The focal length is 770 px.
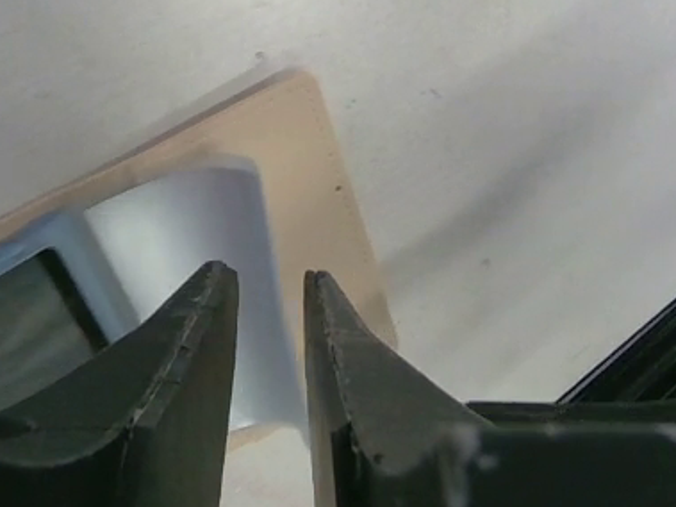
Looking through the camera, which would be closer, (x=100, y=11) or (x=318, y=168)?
(x=100, y=11)

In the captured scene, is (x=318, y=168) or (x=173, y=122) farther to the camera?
(x=318, y=168)

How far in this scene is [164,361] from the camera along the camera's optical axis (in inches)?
3.75

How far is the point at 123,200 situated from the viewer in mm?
200

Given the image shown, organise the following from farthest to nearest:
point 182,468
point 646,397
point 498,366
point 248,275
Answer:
1. point 646,397
2. point 498,366
3. point 248,275
4. point 182,468

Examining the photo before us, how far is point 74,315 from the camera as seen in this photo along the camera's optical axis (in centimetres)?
20.0

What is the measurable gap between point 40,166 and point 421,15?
0.13 metres

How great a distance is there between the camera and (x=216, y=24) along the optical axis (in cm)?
20.3

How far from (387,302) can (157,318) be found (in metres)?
0.17

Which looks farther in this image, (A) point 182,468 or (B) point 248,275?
(B) point 248,275

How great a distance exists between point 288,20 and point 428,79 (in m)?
0.06

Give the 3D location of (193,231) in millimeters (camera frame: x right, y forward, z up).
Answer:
(-41, 216, 7)

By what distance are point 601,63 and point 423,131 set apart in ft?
0.30

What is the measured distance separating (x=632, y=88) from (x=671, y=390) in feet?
0.56

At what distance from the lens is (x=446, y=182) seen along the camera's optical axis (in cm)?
27.4

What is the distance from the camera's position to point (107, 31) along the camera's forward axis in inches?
7.34

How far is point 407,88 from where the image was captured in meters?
0.25

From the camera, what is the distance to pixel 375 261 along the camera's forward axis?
266mm

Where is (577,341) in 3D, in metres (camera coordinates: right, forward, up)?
(0.107, 0.357, -0.039)

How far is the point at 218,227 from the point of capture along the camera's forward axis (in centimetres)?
22.0

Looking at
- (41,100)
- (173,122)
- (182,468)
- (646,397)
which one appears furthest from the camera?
(646,397)

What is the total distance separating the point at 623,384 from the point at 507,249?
0.13 metres

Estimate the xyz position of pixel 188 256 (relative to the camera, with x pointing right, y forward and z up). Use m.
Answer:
(-0.043, 0.217, 0.000)
